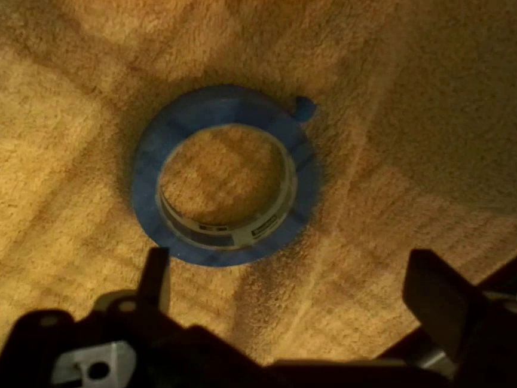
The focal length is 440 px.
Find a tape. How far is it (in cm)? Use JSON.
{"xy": [209, 245], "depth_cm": 27.7}
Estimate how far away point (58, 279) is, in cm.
30.0
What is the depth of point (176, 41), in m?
0.228
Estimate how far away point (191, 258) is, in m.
0.279
